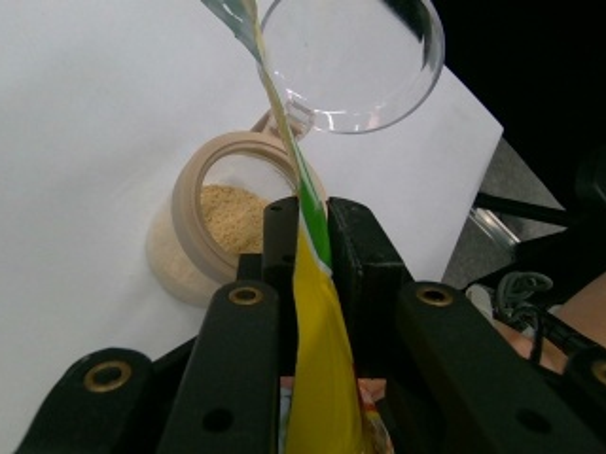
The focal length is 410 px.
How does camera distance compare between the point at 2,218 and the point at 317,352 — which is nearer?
the point at 317,352

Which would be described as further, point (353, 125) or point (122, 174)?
point (122, 174)

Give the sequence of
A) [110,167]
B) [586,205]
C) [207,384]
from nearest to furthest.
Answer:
[207,384], [110,167], [586,205]

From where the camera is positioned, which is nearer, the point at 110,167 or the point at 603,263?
the point at 110,167

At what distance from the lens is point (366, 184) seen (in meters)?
0.361

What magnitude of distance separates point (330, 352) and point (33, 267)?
21.6cm

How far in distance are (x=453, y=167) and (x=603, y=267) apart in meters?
0.162

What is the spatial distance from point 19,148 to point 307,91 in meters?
0.178

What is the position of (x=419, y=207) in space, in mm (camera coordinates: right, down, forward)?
(106, -18, 385)

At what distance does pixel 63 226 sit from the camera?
0.237 meters

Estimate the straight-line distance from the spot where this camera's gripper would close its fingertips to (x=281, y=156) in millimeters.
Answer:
113

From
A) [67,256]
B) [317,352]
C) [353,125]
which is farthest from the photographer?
[67,256]

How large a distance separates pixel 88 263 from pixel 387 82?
195mm

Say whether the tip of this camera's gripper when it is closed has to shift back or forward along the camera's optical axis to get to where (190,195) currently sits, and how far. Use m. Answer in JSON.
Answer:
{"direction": "forward", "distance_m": 0.072}

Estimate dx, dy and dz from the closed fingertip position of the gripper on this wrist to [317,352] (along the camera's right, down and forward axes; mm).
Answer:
(1, 21, -35)

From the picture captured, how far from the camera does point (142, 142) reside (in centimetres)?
27.5

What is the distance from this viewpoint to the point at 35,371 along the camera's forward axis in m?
0.211

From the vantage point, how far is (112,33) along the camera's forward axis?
0.286 meters

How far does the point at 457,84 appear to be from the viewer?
1.523 feet

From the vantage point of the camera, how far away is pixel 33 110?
24.5 centimetres

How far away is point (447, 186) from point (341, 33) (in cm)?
26.7

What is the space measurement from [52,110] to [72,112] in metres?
0.012

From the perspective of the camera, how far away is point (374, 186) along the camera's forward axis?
1.199 ft

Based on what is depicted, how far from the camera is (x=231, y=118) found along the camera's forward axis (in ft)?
1.034

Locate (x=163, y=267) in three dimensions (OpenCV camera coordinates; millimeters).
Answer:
(-87, 25, 251)

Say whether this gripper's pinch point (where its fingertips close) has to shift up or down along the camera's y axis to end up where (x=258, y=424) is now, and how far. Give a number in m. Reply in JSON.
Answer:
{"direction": "down", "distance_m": 0.022}

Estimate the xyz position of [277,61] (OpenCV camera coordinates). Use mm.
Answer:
(-12, -76, 188)
